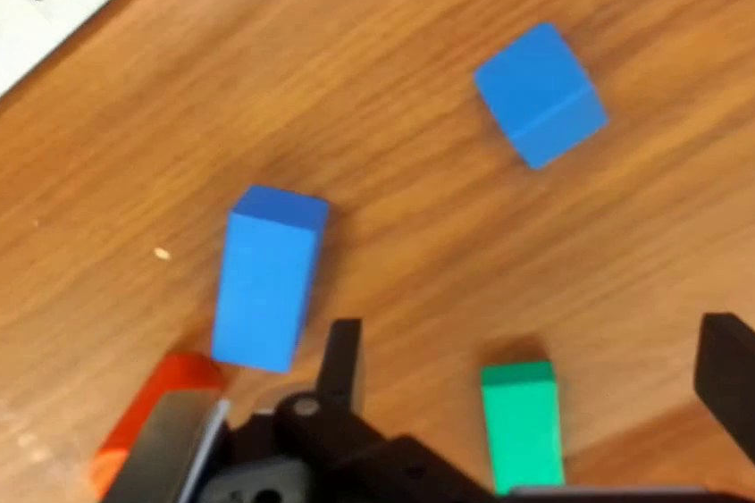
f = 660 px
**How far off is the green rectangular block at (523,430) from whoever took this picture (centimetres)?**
26.6cm

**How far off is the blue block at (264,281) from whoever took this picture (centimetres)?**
22.1cm

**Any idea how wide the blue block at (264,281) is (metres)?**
0.031m

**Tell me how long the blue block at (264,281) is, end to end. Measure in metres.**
0.065m

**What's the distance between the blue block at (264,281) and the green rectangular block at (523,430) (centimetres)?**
12.1cm

